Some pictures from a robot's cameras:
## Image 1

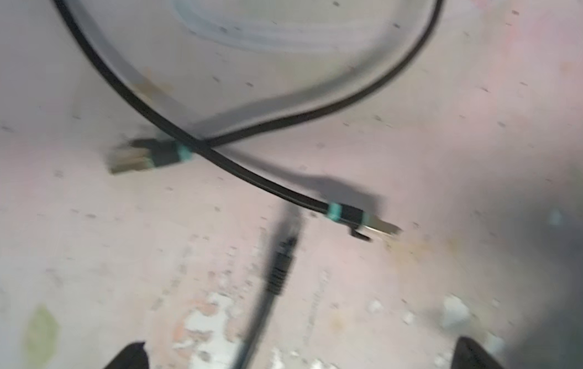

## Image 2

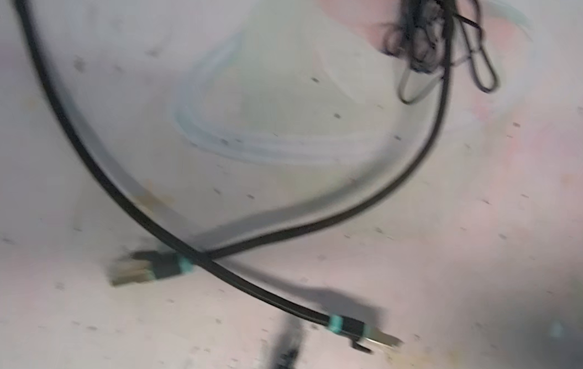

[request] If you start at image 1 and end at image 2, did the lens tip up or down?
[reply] Up.
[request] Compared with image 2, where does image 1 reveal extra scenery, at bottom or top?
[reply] Bottom.
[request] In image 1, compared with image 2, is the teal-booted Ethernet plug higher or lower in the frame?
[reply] Higher.
